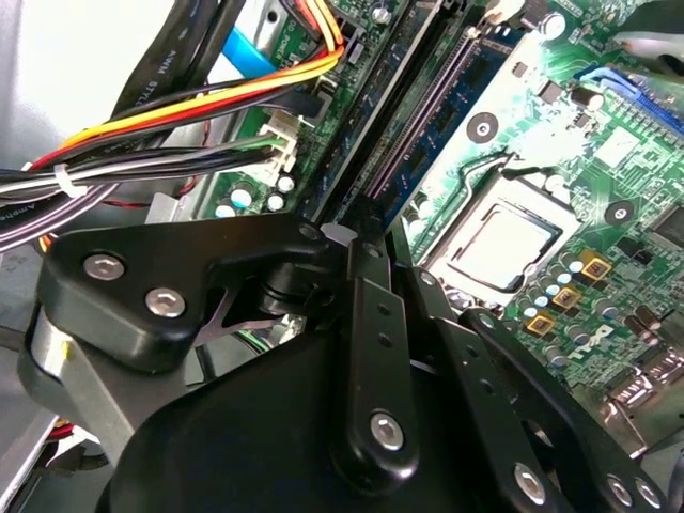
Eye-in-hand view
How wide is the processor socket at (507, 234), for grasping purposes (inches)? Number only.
2.1
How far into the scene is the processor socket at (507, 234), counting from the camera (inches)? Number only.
7.0
